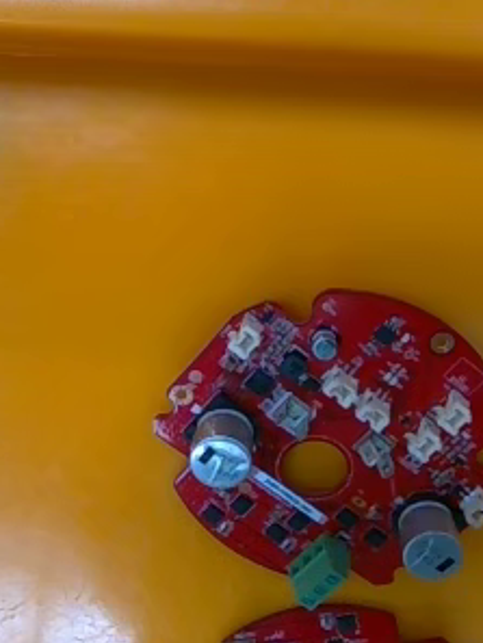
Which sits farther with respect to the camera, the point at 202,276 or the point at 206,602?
the point at 206,602

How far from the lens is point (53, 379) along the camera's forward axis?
0.232 meters

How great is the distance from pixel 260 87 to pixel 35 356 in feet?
0.302

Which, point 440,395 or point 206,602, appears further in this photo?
point 206,602

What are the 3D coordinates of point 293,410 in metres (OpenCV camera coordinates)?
(0.014, 0.024, 0.228)

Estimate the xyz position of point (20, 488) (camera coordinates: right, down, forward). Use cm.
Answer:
(-6.3, 4.8, 24.1)

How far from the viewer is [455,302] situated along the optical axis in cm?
23.1

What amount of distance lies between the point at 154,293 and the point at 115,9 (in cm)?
9.2

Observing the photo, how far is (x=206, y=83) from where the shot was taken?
8.29 inches

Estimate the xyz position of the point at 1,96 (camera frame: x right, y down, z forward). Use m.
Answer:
(-0.059, -0.055, 0.209)

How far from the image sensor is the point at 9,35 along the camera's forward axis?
16.0 centimetres

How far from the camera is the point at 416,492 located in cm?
23.7

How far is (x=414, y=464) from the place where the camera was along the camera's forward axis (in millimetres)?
231

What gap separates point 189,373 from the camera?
22.7 centimetres

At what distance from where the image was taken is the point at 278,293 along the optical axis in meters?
0.227

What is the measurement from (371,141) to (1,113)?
9.3 centimetres

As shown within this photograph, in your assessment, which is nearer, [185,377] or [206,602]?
[185,377]

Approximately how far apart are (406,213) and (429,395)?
0.048 meters

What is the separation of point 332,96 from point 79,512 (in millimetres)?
135

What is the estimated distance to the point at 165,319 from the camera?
0.228 metres

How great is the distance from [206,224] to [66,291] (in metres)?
0.041
